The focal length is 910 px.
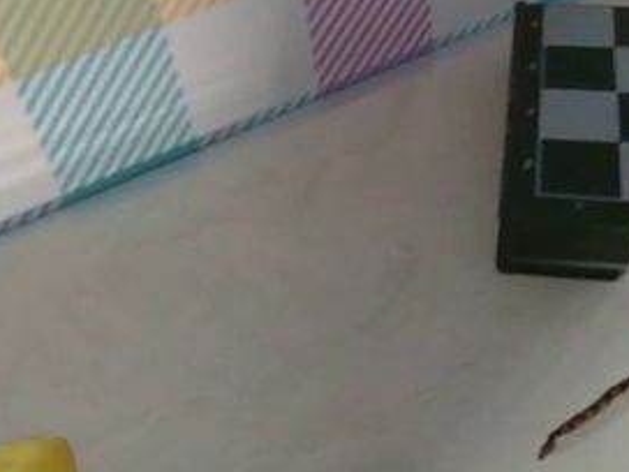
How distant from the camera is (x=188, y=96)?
549 mm

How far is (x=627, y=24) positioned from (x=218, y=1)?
24.1cm

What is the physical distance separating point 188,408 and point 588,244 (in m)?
0.206

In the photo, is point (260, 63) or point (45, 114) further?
point (260, 63)

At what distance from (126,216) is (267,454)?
176 millimetres

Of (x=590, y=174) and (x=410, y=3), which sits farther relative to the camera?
(x=410, y=3)

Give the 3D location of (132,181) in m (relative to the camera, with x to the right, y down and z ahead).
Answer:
(-0.109, -0.034, 0.553)

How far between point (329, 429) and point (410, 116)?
0.212m

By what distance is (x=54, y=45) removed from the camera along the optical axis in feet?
1.600

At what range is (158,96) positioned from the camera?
0.539 metres

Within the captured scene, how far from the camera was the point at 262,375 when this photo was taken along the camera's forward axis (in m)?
0.443

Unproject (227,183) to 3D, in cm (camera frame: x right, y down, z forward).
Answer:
(-5.0, -3.1, 53.1)

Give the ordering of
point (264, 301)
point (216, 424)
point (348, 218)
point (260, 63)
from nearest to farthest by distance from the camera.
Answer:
point (216, 424) → point (264, 301) → point (348, 218) → point (260, 63)

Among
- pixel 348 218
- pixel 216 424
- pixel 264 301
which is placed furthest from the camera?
pixel 348 218

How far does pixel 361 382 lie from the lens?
43.4cm

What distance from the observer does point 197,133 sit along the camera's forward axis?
570 mm

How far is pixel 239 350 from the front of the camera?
45.3 cm

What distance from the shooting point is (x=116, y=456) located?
0.424 meters

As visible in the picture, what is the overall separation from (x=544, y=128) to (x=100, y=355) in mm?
255

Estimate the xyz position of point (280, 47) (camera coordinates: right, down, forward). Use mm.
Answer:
(-21, -117, 557)

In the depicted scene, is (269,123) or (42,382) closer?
(42,382)

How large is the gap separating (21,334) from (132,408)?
0.081 metres

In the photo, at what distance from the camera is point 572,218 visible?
43.0 cm
